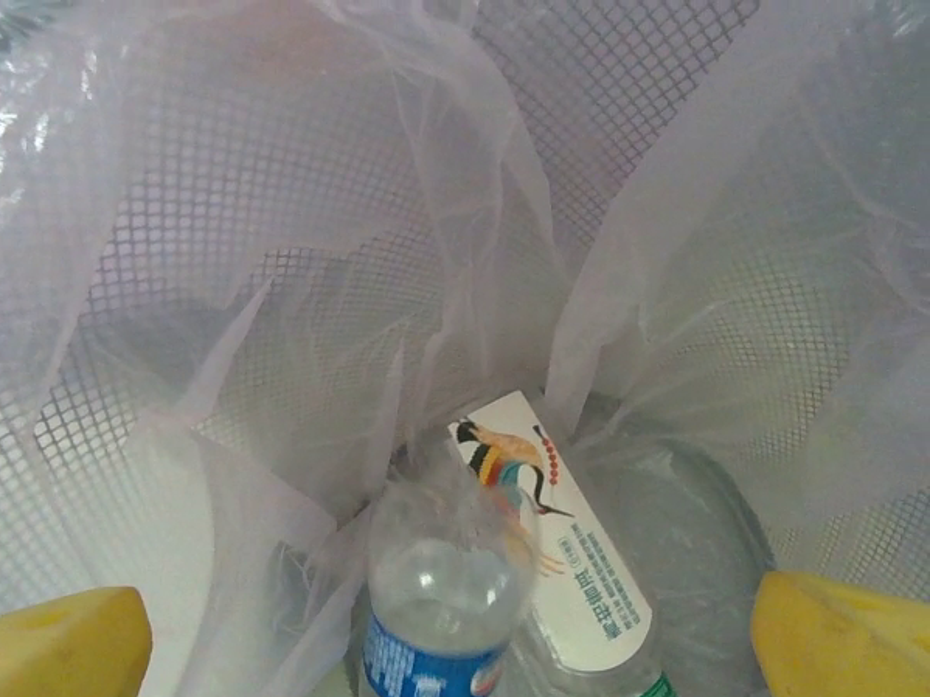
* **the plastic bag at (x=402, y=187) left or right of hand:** left
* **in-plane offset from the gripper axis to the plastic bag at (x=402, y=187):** left: 10mm, up: 51mm
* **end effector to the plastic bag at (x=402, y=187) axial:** 87mm
